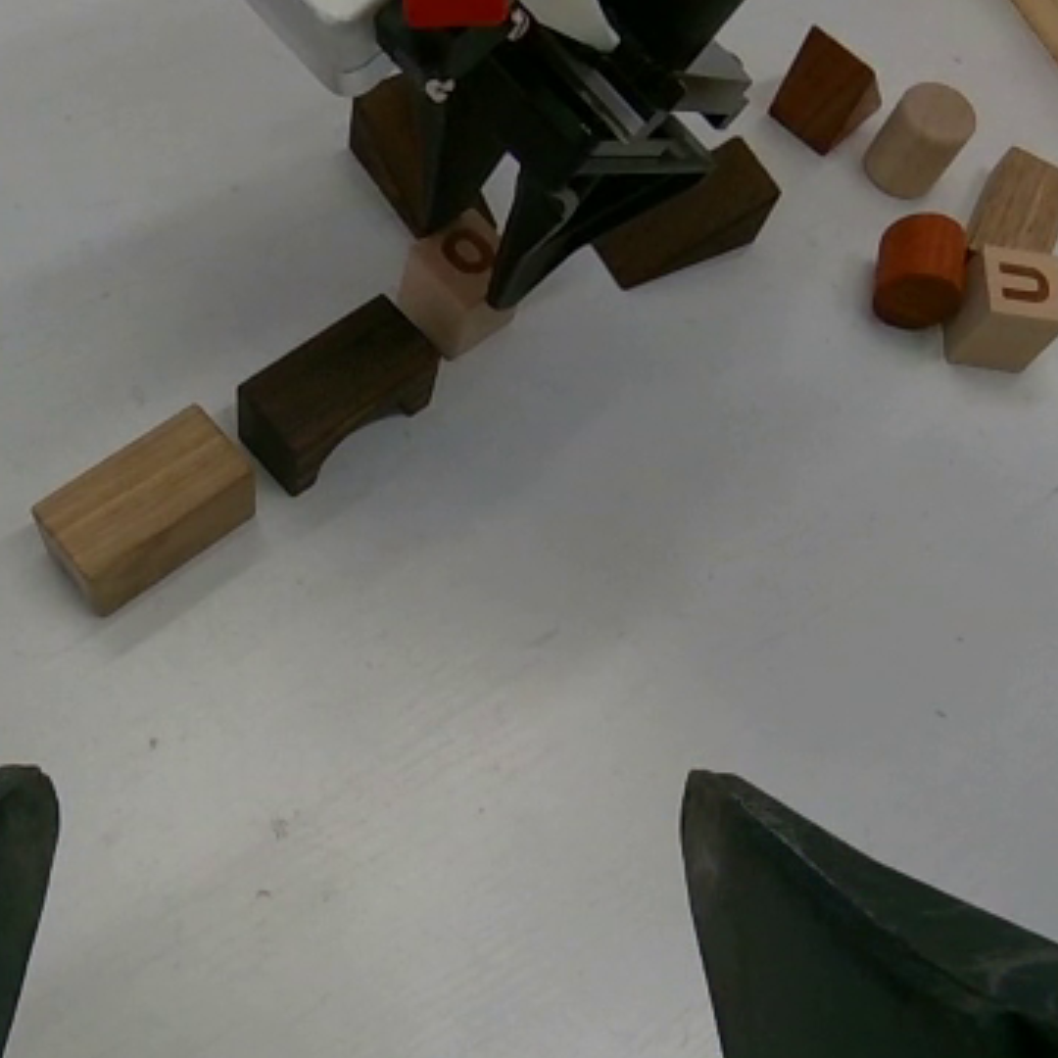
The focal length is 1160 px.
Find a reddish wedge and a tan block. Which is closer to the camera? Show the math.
Reddish wedge: at (824, 89), depth ~ 43.2 cm
Tan block: at (148, 506), depth ~ 33.4 cm
Comparison: 33.4 < 43.2
Answer: tan block
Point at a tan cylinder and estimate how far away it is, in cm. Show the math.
Position in the image: (924, 133)
Opposite edges: (889, 117), (950, 163)
Size in pixels = sqrt((950 - 889)**2 + (163 - 117)**2) = 76 px
Actual size ~ 2.9 cm
Distance = focal length * actual size / size in pixels = 1160 * 2.9 / 76 = 44.3 cm
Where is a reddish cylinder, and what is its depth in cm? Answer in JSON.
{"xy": [924, 271], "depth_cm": 40.1}
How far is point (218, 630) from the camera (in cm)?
35.6
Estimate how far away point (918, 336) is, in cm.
42.6
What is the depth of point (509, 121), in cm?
27.1
